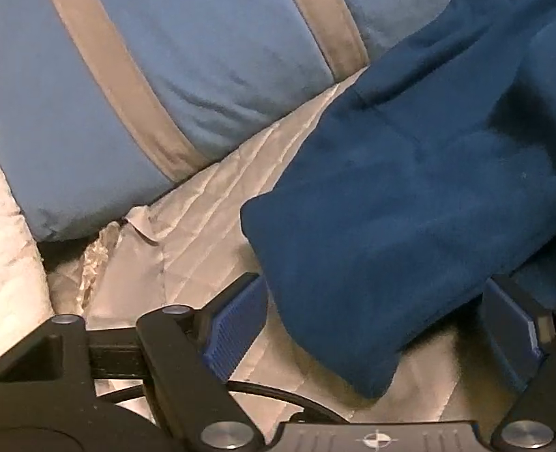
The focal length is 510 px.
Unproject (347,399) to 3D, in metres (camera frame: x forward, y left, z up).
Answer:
(0.245, -0.032, -0.089)

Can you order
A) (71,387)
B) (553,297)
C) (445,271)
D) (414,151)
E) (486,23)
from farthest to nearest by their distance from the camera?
(486,23) → (414,151) → (445,271) → (553,297) → (71,387)

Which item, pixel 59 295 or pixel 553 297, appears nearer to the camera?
pixel 553 297

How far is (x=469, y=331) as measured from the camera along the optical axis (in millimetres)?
224

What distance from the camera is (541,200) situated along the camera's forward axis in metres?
0.222

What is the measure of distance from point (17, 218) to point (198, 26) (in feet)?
0.840

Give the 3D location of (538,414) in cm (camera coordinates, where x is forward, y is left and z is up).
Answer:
(6.2, -3.6, -2.8)

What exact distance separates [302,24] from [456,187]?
253 millimetres

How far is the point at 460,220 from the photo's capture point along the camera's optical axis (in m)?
0.240

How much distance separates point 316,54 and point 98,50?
0.695 ft

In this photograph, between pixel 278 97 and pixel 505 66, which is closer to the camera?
pixel 505 66

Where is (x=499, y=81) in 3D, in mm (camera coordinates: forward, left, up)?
(308, -148, 97)

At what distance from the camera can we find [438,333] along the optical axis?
23.6 centimetres

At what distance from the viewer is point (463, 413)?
0.652 feet

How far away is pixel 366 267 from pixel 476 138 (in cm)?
10.6

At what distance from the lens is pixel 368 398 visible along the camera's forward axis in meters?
0.236

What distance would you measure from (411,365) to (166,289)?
0.251 m

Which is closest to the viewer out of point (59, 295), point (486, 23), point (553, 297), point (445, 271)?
point (553, 297)

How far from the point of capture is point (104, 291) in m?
0.416

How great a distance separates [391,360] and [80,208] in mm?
382

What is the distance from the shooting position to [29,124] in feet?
1.521

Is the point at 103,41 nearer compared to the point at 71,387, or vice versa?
the point at 71,387

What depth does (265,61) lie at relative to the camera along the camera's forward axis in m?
0.454
